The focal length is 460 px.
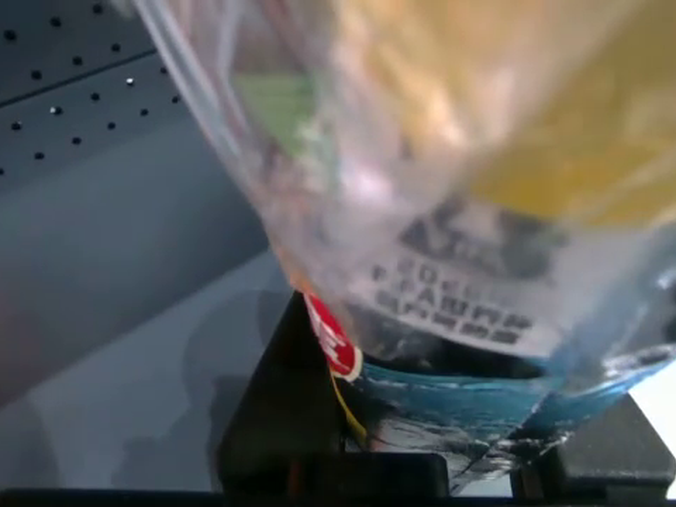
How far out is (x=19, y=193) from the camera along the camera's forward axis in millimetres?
309

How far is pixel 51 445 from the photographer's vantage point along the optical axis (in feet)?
0.720

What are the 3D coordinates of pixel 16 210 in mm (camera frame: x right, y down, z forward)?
(-198, -26, 301)

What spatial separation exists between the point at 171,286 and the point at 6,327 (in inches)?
3.24

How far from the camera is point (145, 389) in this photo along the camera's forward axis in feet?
0.773

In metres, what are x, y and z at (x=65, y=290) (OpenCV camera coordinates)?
(-0.150, 0.021, 0.267)

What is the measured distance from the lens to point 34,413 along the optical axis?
0.749ft

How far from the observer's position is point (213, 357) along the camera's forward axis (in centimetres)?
24.5

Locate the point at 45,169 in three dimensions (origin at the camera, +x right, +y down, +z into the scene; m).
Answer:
(-0.190, -0.055, 0.318)

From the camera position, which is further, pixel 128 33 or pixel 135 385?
pixel 128 33

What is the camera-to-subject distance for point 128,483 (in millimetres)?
210

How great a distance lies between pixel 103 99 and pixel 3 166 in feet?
0.241

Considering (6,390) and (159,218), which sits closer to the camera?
(6,390)

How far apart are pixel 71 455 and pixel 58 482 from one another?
11 millimetres

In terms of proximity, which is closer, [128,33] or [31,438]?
[31,438]

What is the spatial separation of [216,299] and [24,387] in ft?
0.320

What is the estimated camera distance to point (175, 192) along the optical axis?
31.1cm

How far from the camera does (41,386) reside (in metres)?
0.236

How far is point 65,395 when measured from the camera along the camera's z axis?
0.766ft

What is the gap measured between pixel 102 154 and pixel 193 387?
18.9 centimetres

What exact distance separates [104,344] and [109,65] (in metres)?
0.186
